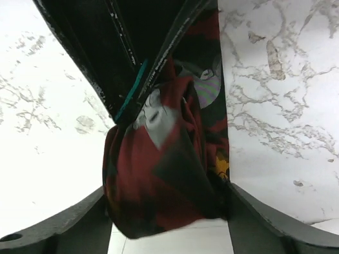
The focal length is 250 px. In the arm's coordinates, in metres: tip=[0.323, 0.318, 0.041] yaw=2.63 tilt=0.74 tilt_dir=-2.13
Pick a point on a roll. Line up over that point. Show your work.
Roll: at (156, 187)
Where the gripper would land: (170, 190)
Error right in the picture ≈ -0.007 m
Error up in the picture ≈ 0.009 m
Picture right, in the arm's axes = (cos(yaw), sin(yaw)) = (cos(2.63), sin(2.63)) = (-0.872, 0.490)
Picture up, in the arm's axes = (-sin(yaw), cos(yaw)) = (-0.490, -0.872)
Move = error right * picture right + error up * picture up = -0.007 * (-0.872, 0.490) + 0.009 * (-0.490, -0.872) = (0.002, -0.011) m
Goal = tip + move = (0.323, 0.318) + (0.002, -0.011) = (0.325, 0.307) m
Length of the move = sqrt(0.002^2 + (-0.011)^2) = 0.011 m
Lined up to begin with (within 0.02 m)? 0.011 < 0.02, so yes
